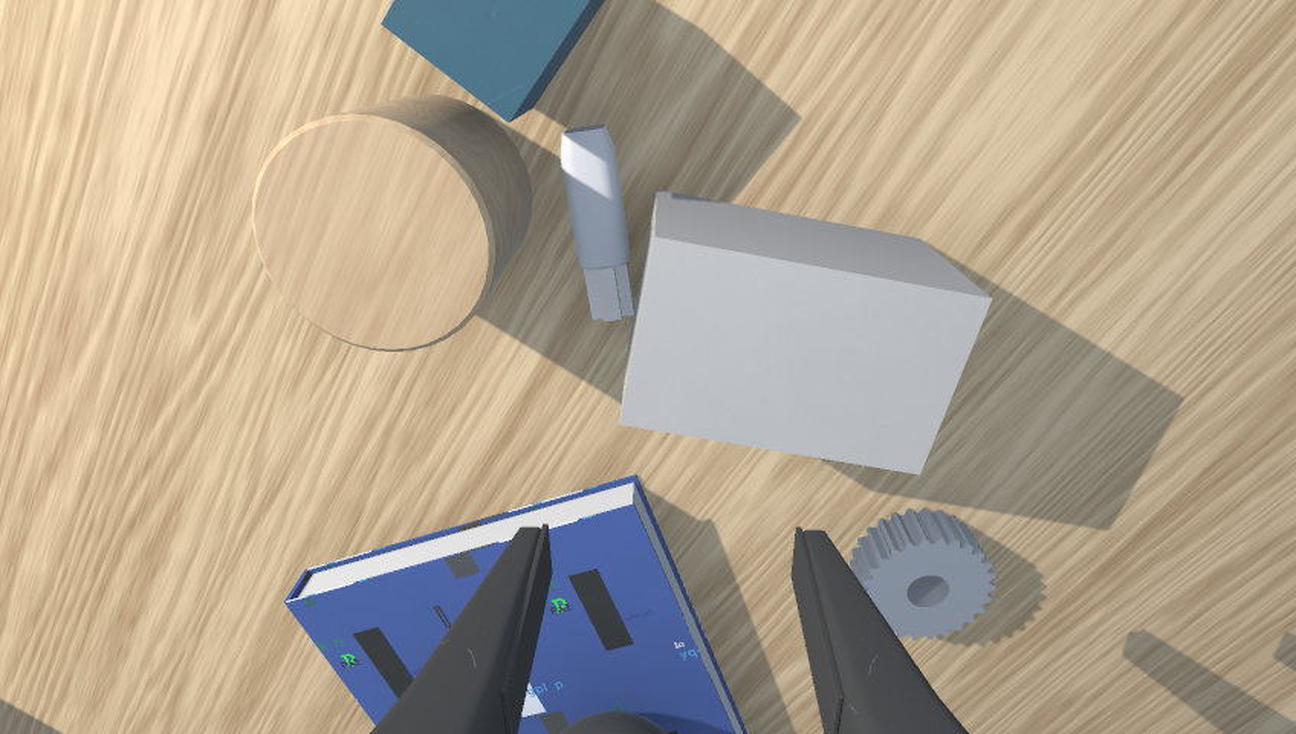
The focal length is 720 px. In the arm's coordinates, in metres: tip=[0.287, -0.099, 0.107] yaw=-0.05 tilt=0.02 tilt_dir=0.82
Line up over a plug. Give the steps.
Plug: pixel (598, 219)
Spot straight below the gripper: (669, 390)
Gap right in the picture ~ -0.019 m
Gap up in the picture ~ 0.030 m
Picture right, in the arm's axes = (cos(yaw), sin(yaw)) = (cos(-0.05), sin(-0.05)) = (0.999, -0.050)
Picture up, in the arm's axes = (-sin(yaw), cos(yaw)) = (0.050, 0.999)
Move = gap right * picture right + gap up * picture up = -0.019 * (0.999, -0.050) + 0.030 * (0.050, 0.999) = (-0.017, 0.031) m
Goal = tip + move = (0.287, -0.099) + (-0.017, 0.031) = (0.270, -0.068) m
Length of the move = sqrt((-0.017)**2 + 0.031**2) = 0.035 m
Lined up to begin with (within 0.02 m)? 0.035 >= 0.02, so no
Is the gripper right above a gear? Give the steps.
Gear: pixel (919, 555)
Spot straight below the gripper: (669, 390)
Gap right in the picture ~ 0.078 m
Gap up in the picture ~ -0.073 m
Picture right, in the arm's axes = (cos(yaw), sin(yaw)) = (cos(-0.05), sin(-0.05)) = (0.999, -0.050)
Picture up, in the arm's axes = (-sin(yaw), cos(yaw)) = (0.050, 0.999)
Move = gap right * picture right + gap up * picture up = 0.078 * (0.999, -0.050) + (-0.073) * (0.050, 0.999) = (0.074, -0.077) m
Goal = tip + move = (0.287, -0.099) + (0.074, -0.077) = (0.361, -0.176) m
Length of the move = sqrt(0.074**2 + (-0.077)**2) = 0.107 m
Lined up (within 0.02 m)? 0.107 >= 0.02, so no
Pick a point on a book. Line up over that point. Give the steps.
Book: pixel (589, 624)
Spot straight below the gripper: (669, 390)
Gap right in the picture ~ -0.026 m
Gap up in the picture ~ -0.102 m
Picture right, in the arm's axes = (cos(yaw), sin(yaw)) = (cos(-0.05), sin(-0.05)) = (0.999, -0.050)
Picture up, in the arm's axes = (-sin(yaw), cos(yaw)) = (0.050, 0.999)
Move = gap right * picture right + gap up * picture up = -0.026 * (0.999, -0.050) + (-0.102) * (0.050, 0.999) = (-0.031, -0.101) m
Goal = tip + move = (0.287, -0.099) + (-0.031, -0.101) = (0.256, -0.200) m
Length of the move = sqrt((-0.031)**2 + (-0.101)**2) = 0.106 m
Lined up to begin with (within 0.02 m)? 0.106 >= 0.02, so no
